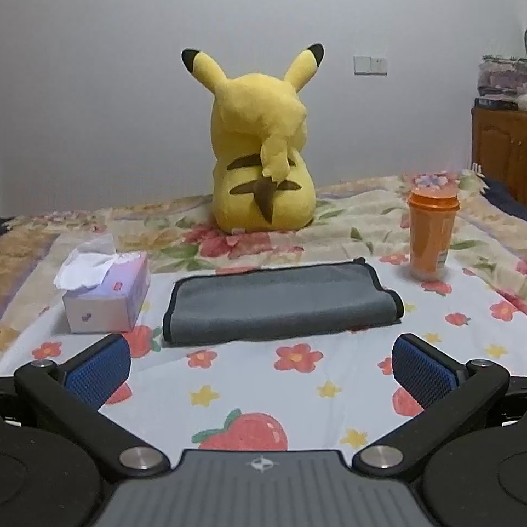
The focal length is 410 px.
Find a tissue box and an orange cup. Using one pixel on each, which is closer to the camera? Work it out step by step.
Tissue box: pixel (106, 308), depth ~ 49.0 cm
Orange cup: pixel (431, 206), depth ~ 56.3 cm
Depths: 49.0 < 56.3
Closer: tissue box
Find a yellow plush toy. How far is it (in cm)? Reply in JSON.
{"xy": [264, 189], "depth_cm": 84.0}
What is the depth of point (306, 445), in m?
0.318
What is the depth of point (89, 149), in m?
1.771
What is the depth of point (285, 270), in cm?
65.3
